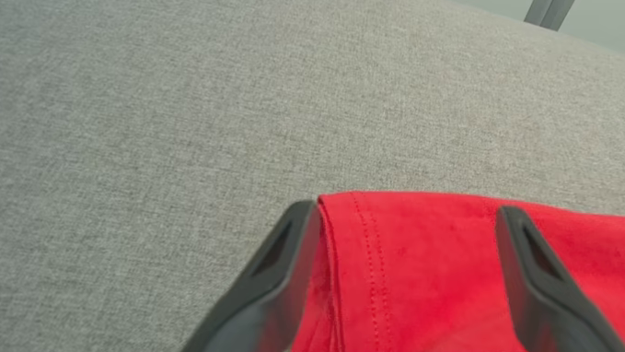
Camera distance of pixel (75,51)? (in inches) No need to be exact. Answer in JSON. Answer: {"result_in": 9}
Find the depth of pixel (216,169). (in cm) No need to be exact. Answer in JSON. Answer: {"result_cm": 20}
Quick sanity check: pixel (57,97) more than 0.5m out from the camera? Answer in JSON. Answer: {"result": false}
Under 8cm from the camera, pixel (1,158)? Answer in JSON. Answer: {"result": false}
